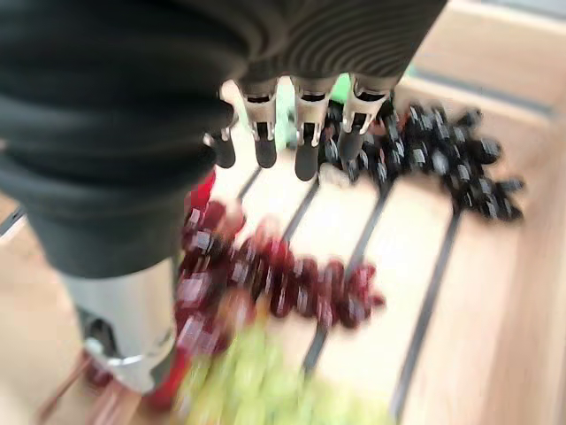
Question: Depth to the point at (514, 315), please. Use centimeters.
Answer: I'd say 22.1 cm.

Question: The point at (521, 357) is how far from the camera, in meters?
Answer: 0.196 m, roughly.

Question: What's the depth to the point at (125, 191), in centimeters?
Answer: Maybe 5.1 cm.

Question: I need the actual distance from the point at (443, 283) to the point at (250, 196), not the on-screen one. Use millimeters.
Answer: Roughly 203 mm.

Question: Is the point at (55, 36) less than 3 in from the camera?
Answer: Yes.

